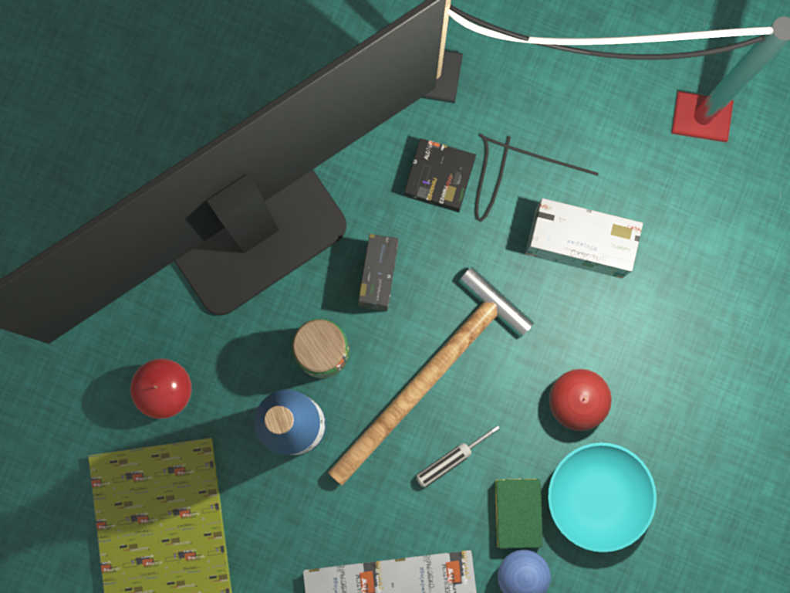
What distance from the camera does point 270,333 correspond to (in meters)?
1.82

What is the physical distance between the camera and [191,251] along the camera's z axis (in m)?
1.82

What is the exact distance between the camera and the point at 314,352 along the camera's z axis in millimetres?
1709

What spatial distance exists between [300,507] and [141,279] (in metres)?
0.36

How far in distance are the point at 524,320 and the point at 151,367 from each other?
0.48 m

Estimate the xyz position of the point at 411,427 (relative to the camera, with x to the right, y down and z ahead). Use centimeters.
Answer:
(2.2, 17.1, 180.6)

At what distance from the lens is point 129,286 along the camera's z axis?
171.1cm

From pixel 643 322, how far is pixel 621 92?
0.31 m

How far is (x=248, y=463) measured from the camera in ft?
5.91

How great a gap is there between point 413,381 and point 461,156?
0.30 m

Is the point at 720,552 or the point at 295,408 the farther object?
the point at 720,552

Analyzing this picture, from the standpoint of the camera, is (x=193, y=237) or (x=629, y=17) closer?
(x=193, y=237)

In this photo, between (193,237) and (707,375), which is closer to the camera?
(193,237)

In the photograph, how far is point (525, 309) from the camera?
1824 mm

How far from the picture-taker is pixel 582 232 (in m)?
1.76

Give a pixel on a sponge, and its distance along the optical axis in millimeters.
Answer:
(518,513), 1768 millimeters

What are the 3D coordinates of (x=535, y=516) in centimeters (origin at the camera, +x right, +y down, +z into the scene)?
(18.0, 28.1, 176.7)

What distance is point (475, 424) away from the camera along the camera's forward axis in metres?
1.81
